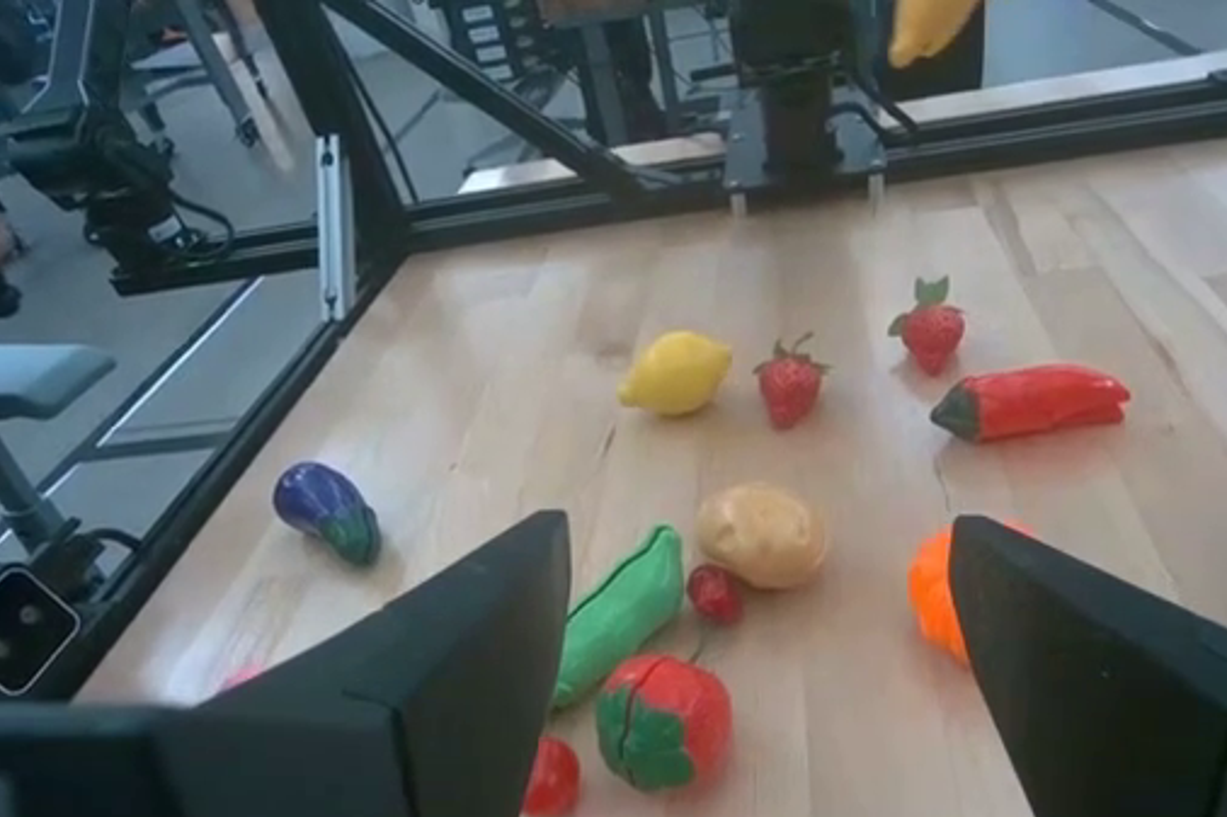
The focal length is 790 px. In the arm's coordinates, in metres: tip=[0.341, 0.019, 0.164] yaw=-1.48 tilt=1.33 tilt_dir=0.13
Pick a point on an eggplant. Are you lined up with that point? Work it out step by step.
Eggplant: pixel (328, 507)
Going straight down, the gripper lands: below the image
Gap right in the image ≈ -0.216 m
Gap up in the image ≈ 0.215 m
Image right, in the arm's axes = (cos(yaw), sin(yaw)) = (cos(-1.48), sin(-1.48)) = (0.091, -0.996)
Image up, in the arm's axes = (-sin(yaw), cos(yaw)) = (0.996, 0.091)
Move = gap right × image right + gap up × image up = -0.216 × (0.091, -0.996) + 0.215 × (0.996, 0.091) = (0.194, 0.235) m
Target = tip + move = (0.341, 0.019) + (0.194, 0.235) = (0.535, 0.254) m
Length of the move = √(0.194² + 0.235²) = 0.305 m
Lined up (within 0.02 m)? 0.305 ≥ 0.02, so no
